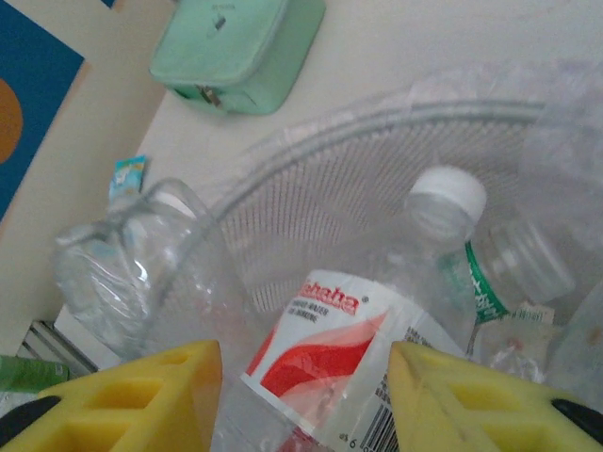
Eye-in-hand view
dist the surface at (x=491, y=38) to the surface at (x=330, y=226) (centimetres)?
Approximately 39.6 centimetres.

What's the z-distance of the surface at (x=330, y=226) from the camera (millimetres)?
199 millimetres or so.

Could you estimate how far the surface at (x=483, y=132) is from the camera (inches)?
Maybe 5.2 inches.

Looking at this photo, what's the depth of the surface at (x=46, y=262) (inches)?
Close to 27.5 inches.

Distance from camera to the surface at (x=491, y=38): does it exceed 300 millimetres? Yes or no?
Yes.

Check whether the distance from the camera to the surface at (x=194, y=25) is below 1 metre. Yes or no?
Yes.

